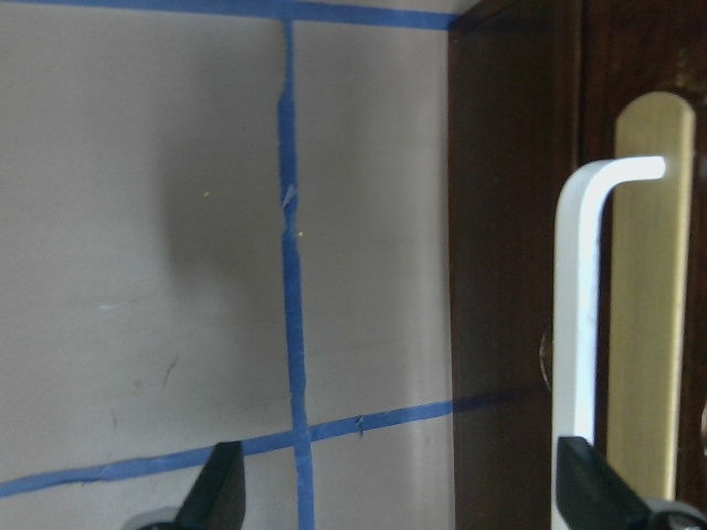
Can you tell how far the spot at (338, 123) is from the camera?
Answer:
29.7 cm
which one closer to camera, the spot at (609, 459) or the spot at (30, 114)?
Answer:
The spot at (609, 459)
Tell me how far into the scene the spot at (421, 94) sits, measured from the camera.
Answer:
31.0 cm
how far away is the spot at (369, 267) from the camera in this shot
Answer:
31.3 cm
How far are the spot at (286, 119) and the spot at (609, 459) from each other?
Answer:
22.8 cm
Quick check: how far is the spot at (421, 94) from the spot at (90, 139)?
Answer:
18.6 cm
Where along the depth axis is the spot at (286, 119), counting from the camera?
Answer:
28.8 cm
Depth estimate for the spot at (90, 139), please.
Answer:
26.0 cm
